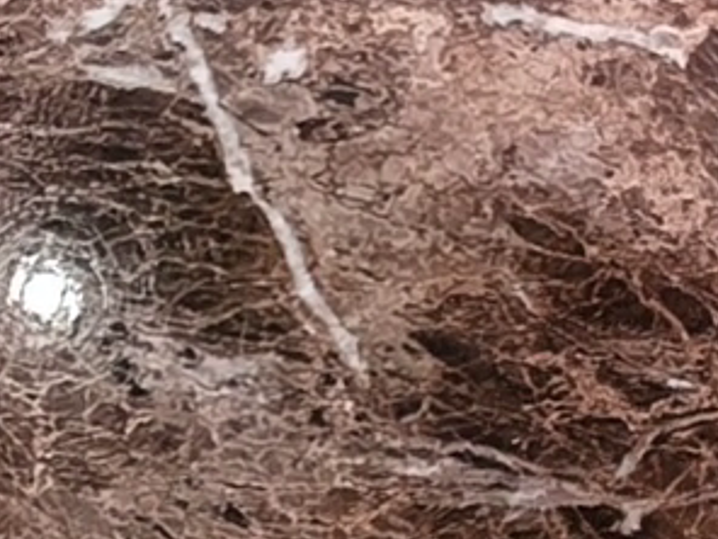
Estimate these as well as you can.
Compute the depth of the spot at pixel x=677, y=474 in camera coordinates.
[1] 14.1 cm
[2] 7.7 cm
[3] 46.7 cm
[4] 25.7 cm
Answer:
1
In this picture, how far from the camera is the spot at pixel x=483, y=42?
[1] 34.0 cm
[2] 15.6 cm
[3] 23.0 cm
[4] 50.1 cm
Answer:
2
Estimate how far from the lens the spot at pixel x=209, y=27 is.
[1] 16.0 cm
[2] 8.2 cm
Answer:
1
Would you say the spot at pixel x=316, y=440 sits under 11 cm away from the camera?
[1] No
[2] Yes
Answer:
1
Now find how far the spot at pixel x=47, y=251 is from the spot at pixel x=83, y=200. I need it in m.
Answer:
0.012 m
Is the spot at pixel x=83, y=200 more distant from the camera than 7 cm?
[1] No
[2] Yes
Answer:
2
